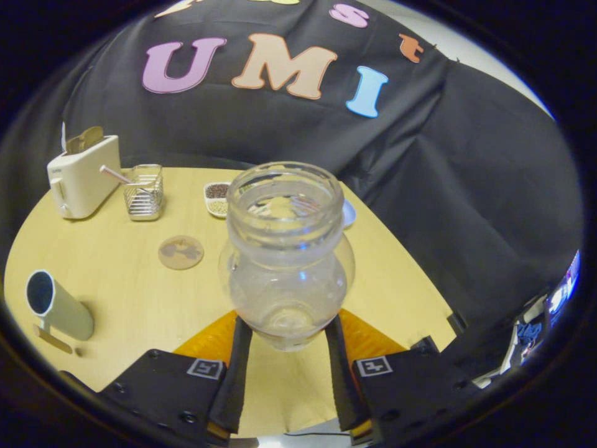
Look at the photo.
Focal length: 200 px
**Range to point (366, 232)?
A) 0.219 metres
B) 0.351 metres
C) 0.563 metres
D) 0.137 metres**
C)

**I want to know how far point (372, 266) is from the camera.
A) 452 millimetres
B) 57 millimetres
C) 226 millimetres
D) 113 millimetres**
A)

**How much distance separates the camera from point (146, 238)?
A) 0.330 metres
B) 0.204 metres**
A)

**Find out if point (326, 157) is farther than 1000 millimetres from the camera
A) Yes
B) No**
B)

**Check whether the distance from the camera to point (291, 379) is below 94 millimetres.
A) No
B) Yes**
A)

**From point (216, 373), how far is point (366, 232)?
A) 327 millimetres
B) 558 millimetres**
B)

